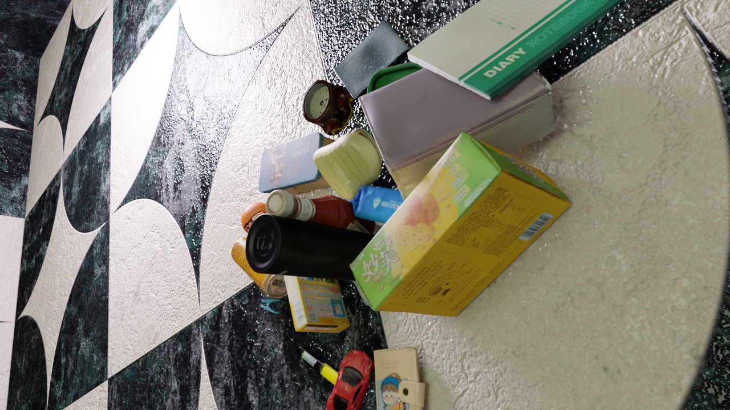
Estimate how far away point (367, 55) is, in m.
0.844
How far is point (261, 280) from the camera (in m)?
0.919
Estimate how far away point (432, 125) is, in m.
0.585
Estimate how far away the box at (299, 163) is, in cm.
92.1
